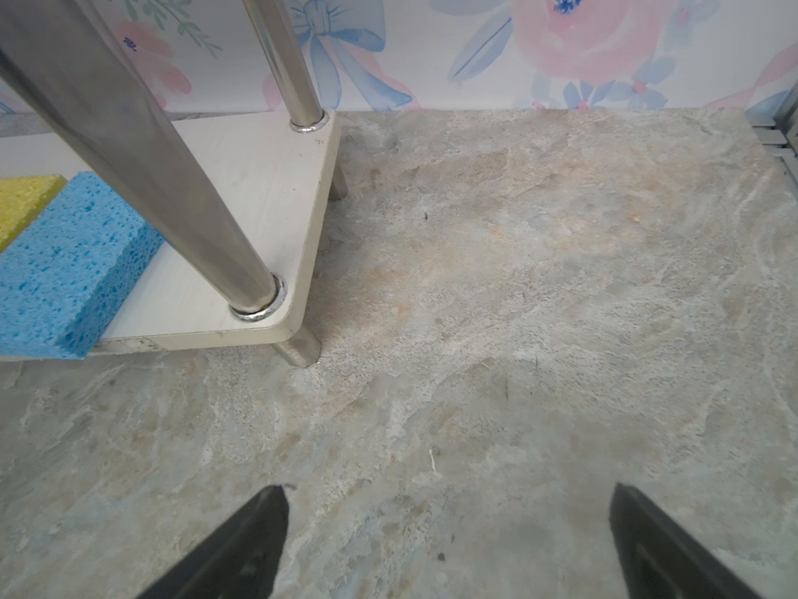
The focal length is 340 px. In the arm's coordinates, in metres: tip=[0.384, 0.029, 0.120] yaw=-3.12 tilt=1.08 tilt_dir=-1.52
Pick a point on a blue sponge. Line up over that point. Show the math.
Blue sponge: pixel (58, 281)
Spot straight below the gripper: (457, 534)
Error right in the image ≈ -0.208 m
Error up in the image ≈ 0.106 m
Image right, in the arm's axes = (cos(yaw), sin(yaw)) = (cos(-3.12), sin(-3.12)) = (-1.000, -0.022)
Image up, in the arm's axes = (-sin(yaw), cos(yaw)) = (0.022, -1.000)
Move = error right * image right + error up * image up = -0.208 * (-1.000, -0.022) + 0.106 * (0.022, -1.000) = (0.210, -0.101) m
Goal = tip + move = (0.384, 0.029) + (0.210, -0.101) = (0.594, -0.072) m
Length of the move = sqrt(0.210^2 + (-0.101)^2) = 0.233 m
Lined up to begin with (within 0.02 m)? 0.233 >= 0.02, so no
